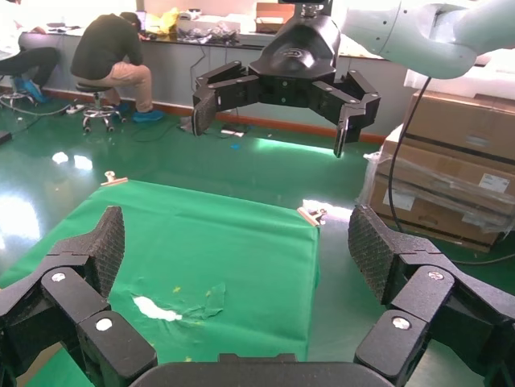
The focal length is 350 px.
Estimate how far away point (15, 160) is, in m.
2.580
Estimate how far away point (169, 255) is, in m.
0.743
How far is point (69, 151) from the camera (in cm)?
272.1
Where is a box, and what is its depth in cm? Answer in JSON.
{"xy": [497, 135], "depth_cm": 157.5}
